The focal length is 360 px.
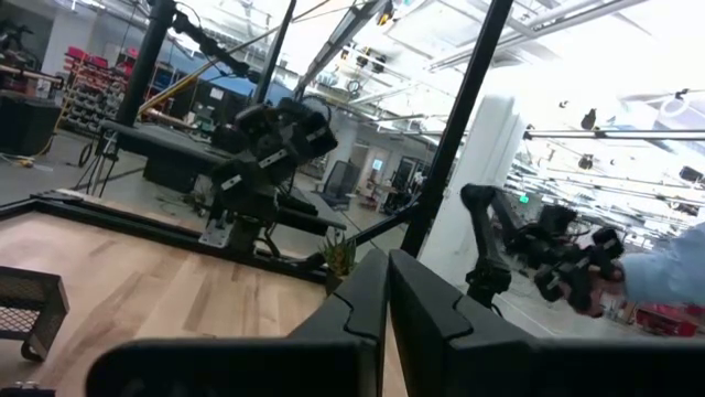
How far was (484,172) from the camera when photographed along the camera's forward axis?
118.91 inches

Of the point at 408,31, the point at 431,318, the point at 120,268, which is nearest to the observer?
the point at 431,318

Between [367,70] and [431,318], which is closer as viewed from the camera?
[431,318]

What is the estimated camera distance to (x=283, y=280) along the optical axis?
21.31 inches

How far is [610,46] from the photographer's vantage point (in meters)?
3.090

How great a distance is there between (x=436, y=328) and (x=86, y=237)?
53.4 centimetres

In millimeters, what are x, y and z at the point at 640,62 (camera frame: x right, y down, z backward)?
(2506, -1230, -3102)

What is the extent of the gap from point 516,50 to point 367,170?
77.09 inches

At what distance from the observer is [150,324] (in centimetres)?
35.3

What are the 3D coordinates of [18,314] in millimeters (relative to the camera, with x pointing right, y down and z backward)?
(-271, 90, -284)

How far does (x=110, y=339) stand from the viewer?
1.046 ft

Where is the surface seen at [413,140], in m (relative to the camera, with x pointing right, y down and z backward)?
(0.691, -0.734, -4.251)

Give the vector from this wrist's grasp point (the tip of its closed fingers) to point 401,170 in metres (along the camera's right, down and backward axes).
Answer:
(0.530, -0.395, -4.099)

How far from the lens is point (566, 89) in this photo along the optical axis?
366.1cm

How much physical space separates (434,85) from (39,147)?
12.799 ft

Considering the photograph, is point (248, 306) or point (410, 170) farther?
point (410, 170)

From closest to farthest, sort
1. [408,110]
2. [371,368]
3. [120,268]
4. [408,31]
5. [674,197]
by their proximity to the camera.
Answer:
[371,368], [120,268], [674,197], [408,31], [408,110]

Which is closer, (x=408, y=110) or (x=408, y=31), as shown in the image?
(x=408, y=31)

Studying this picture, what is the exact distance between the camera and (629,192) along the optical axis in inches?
131.40

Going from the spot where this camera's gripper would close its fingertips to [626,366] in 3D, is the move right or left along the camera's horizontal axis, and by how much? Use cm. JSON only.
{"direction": "right", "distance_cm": 1.7}

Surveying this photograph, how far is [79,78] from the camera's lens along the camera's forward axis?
2.965 m

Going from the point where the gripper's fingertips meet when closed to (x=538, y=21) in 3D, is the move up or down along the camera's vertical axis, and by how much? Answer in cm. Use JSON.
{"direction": "up", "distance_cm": 157.7}

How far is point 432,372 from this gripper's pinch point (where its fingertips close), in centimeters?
4.6

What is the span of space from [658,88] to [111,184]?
434.2 cm

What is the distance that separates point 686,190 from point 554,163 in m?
1.081

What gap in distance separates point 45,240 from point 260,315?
0.267m

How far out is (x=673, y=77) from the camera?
10.211 ft
